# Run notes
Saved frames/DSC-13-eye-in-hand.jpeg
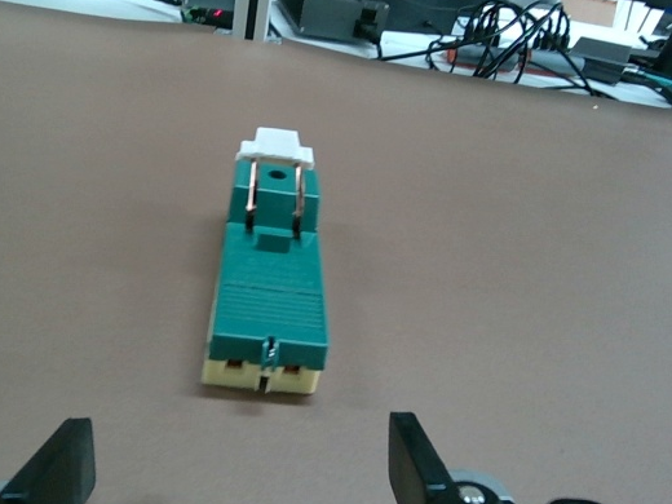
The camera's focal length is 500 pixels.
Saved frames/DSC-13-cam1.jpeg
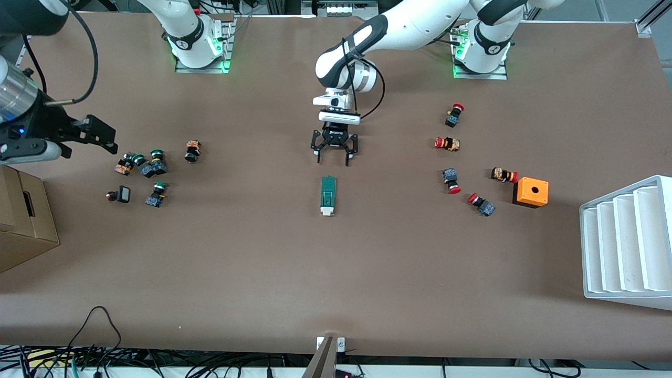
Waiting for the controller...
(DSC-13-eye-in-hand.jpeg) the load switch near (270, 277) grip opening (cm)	4
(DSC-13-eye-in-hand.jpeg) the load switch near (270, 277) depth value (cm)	20
